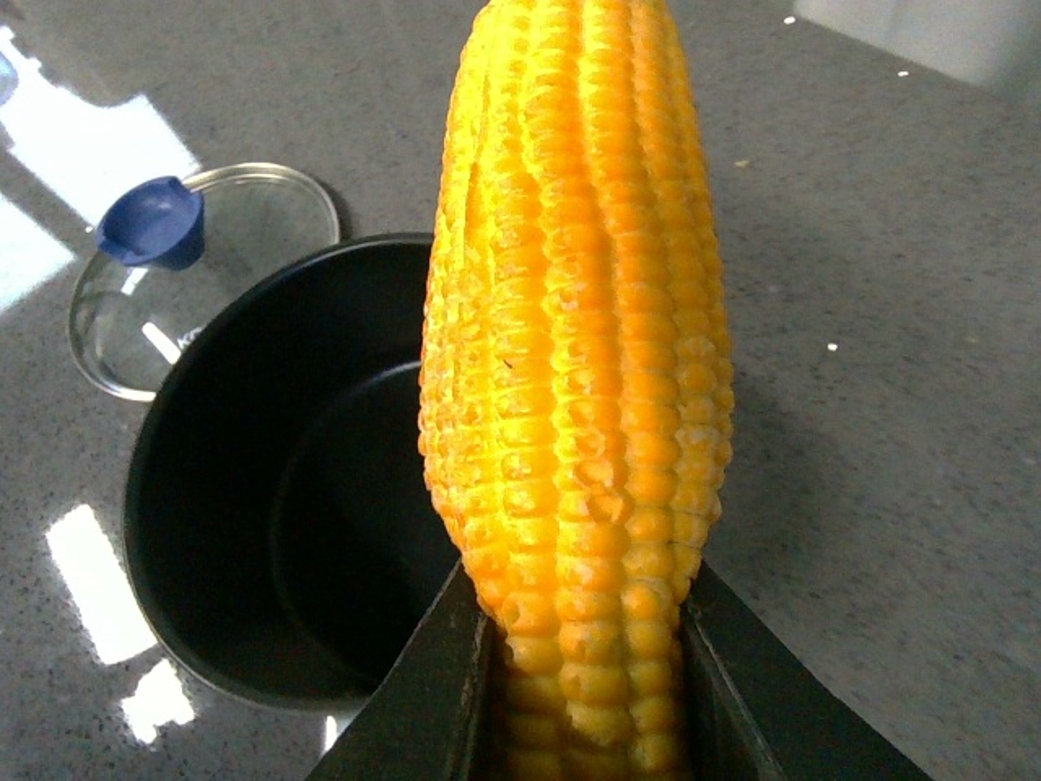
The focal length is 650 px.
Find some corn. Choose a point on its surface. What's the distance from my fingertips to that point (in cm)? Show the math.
Where the fingertips would meet: at (572, 543), depth ≈ 10.0 cm
Corn: at (578, 375), depth ≈ 7.8 cm
Ahead = object depth − fingertip depth = 7.8 − 10.0 = -2.2 cm
Right of the fingertips ≈ -0.1 cm
Down from the fingertips ≈ -2.5 cm
Straight-line distance = √(ahead² + right² + down²) = √((-2.2)² + (-0.1)² + (-2.5)²) = 3.3 cm
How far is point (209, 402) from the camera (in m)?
0.266
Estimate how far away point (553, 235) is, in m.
0.083
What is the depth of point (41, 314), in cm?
39.4
